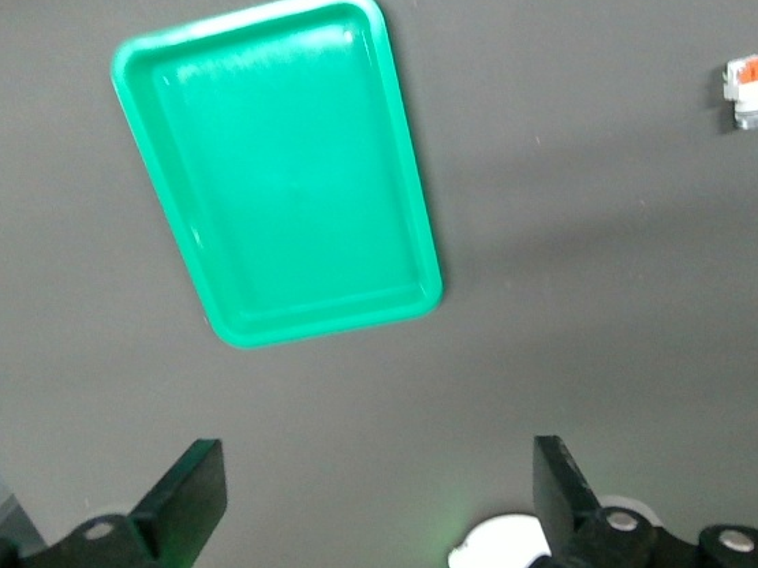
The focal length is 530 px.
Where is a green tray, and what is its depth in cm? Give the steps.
Pixel: (265, 109)
Edge pixels: (239, 12), (319, 333)
Size in the image = √((319 - 239)² + (333 - 12)²) = 331 px
Real size ≈ 33.0 cm
Depth = focal length × real size / size in the image = 530 × 33.0 / 331 = 52.8 cm
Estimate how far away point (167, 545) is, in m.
0.12
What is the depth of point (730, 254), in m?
0.58
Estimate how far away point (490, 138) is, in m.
0.54
